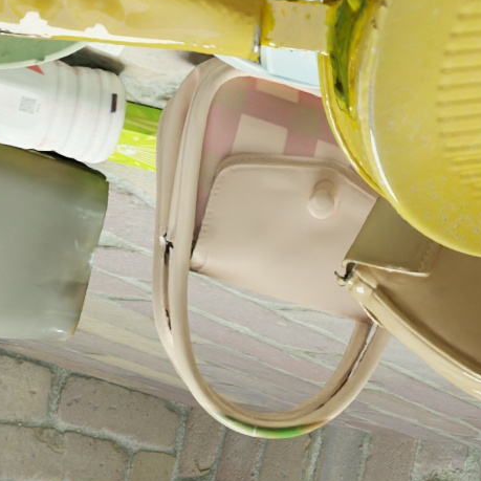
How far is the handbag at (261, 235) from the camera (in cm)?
63.0
